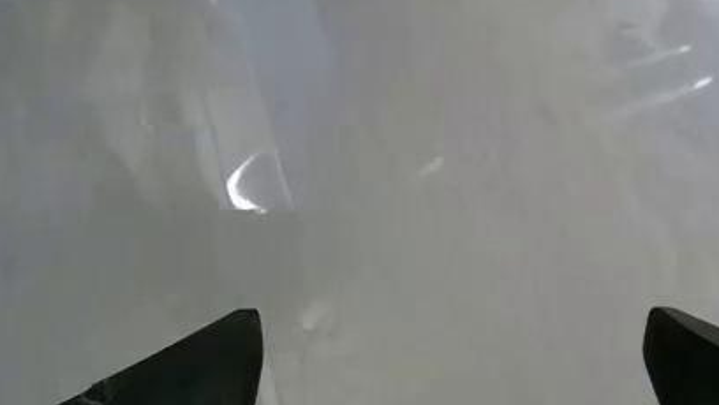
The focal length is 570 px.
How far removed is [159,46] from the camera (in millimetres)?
289

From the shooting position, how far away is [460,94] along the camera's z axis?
0.850 feet

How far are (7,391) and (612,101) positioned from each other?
26.0cm

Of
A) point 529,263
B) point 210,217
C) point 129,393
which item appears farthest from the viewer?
point 210,217

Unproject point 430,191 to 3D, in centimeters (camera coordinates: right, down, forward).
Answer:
(2.9, -0.4, 23.1)

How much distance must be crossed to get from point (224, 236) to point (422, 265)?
0.077 meters

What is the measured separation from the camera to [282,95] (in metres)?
0.265

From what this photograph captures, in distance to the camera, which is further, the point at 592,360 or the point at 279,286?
the point at 279,286

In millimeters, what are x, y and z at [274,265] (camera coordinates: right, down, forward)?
(-31, 24, 218)

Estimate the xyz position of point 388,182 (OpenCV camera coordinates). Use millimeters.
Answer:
(12, -8, 235)

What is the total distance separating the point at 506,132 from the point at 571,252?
0.062 meters

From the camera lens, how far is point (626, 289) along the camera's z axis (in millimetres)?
201

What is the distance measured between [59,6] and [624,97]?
0.920 ft

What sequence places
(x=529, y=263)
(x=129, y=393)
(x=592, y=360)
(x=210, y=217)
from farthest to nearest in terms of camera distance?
(x=210, y=217)
(x=529, y=263)
(x=592, y=360)
(x=129, y=393)

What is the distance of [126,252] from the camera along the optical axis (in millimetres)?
225

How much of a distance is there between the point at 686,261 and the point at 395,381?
119 millimetres

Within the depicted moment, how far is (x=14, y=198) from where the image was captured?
244 millimetres

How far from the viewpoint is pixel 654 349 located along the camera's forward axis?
0.332 ft

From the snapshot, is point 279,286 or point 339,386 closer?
point 339,386

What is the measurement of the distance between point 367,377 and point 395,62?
0.149 meters

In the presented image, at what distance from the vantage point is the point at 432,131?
0.248 meters

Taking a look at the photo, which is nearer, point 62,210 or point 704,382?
point 704,382

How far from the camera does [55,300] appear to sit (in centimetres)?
21.7
